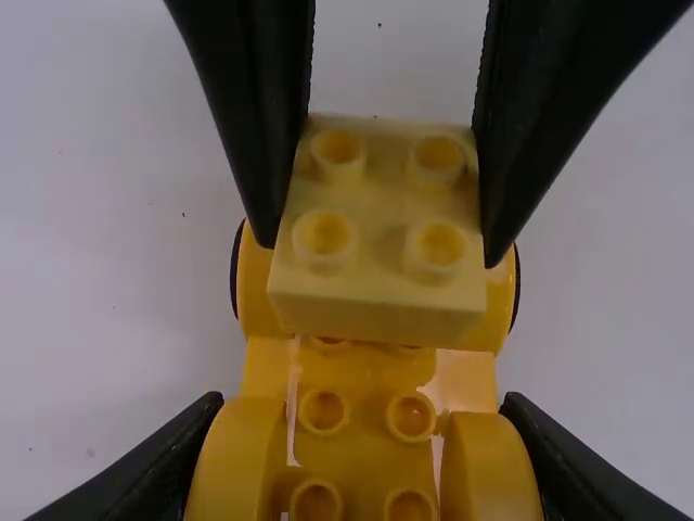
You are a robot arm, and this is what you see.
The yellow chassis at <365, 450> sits 3.1in from the camera.
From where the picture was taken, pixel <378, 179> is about 2.9in away.
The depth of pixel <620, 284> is 4.5in.
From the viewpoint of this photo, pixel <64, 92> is 5.4in away.
